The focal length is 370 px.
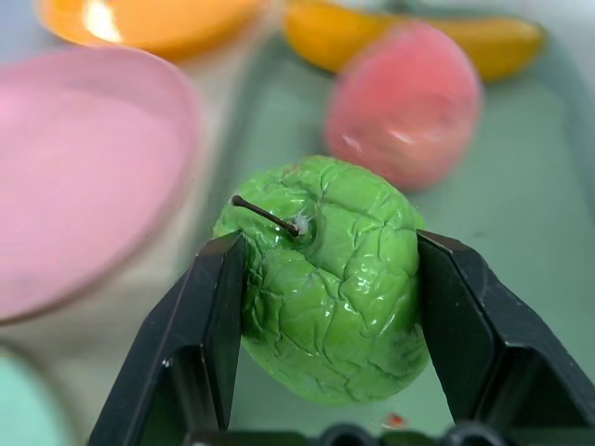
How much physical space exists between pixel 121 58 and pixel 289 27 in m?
0.115

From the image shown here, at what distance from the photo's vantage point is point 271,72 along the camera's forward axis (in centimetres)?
24.9

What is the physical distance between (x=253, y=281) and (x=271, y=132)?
0.463ft

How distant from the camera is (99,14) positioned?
312mm

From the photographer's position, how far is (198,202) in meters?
0.194

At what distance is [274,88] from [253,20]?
0.085 m

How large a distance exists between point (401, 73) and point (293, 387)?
0.129 metres

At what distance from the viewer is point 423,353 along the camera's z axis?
95 mm

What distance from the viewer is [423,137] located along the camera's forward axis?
15.4cm

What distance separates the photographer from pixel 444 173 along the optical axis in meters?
0.172

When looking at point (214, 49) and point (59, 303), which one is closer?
point (59, 303)

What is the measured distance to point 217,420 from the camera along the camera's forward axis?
69mm

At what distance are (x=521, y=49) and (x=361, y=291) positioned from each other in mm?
200

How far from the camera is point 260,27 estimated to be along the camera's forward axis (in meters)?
0.283

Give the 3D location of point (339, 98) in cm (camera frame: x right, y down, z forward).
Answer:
(2.0, -5.8, 16.8)

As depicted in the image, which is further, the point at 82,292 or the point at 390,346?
the point at 82,292

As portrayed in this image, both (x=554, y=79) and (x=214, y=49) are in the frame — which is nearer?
(x=554, y=79)

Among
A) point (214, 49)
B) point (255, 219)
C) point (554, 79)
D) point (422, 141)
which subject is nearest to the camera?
point (255, 219)

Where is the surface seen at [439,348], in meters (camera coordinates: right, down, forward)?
(0.032, 0.028, 0.081)

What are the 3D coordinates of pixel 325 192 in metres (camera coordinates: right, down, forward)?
(0.008, -0.008, 0.100)

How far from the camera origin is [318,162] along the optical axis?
0.111 metres

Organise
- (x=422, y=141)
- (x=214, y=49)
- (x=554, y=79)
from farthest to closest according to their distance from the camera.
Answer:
(x=214, y=49) > (x=554, y=79) > (x=422, y=141)
